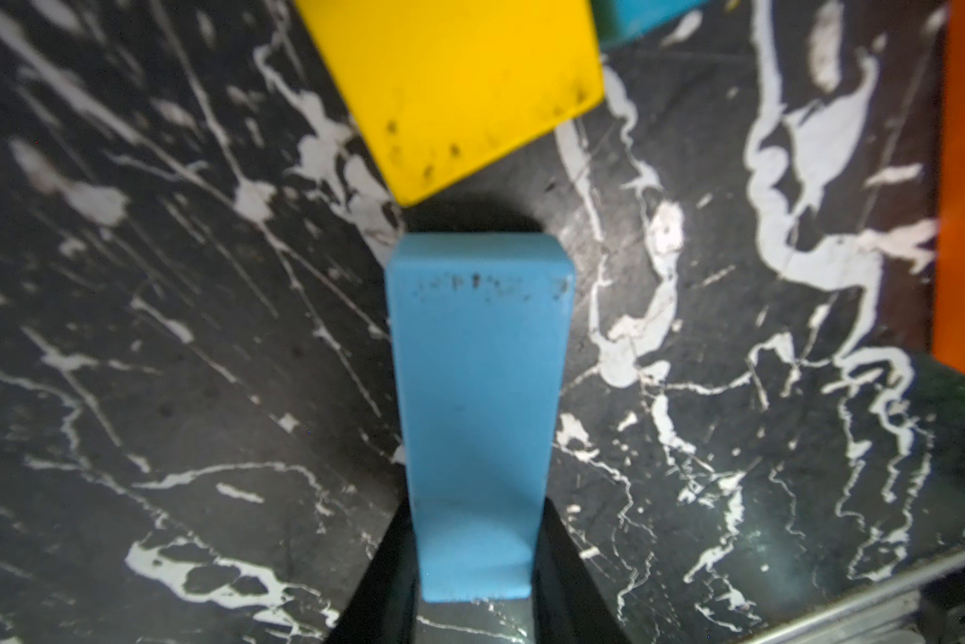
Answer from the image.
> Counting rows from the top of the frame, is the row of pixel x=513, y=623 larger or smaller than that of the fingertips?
Larger
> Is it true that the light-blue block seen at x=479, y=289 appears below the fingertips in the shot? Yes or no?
No
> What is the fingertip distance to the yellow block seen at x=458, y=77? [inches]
~3.7in
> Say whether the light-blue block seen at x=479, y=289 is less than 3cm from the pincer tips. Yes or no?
No
